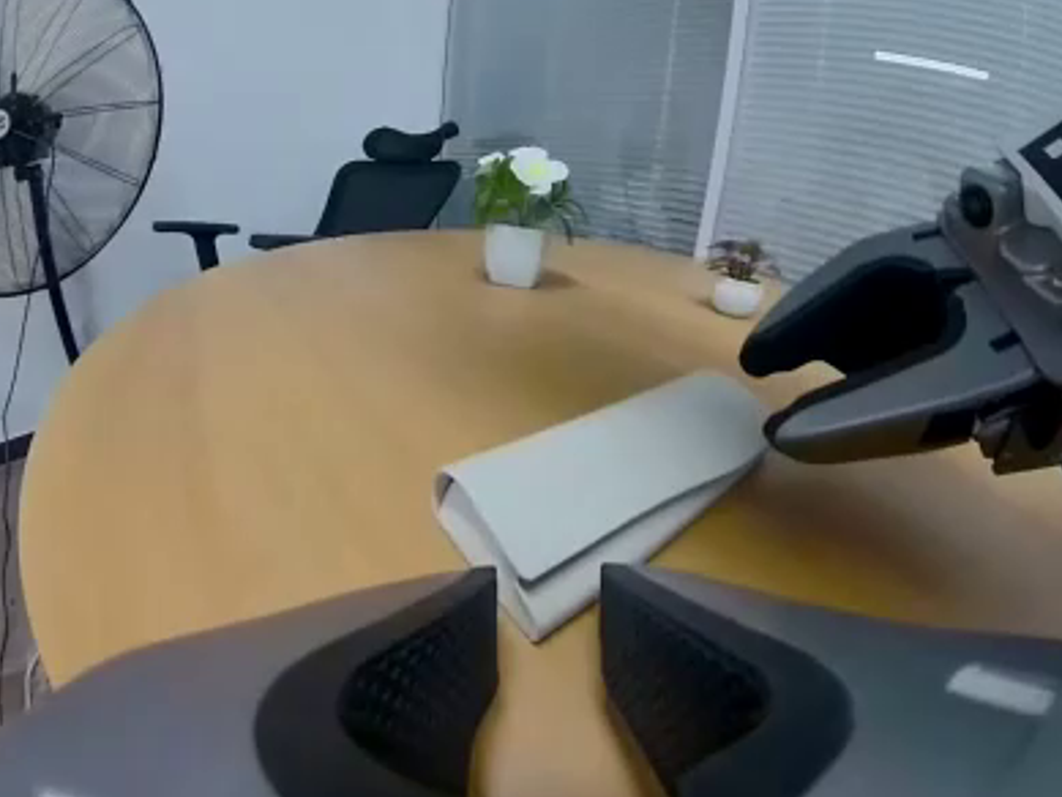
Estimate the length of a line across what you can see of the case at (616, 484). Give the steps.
True size ≈ 6.0 cm
Opposite edges: (567, 420), (663, 545)
Size in pixels = sqrt((663 - 567)^2 + (545 - 420)^2) = 158 px
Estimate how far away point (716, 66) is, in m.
0.750
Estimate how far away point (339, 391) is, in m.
0.224
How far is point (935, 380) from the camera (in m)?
0.081
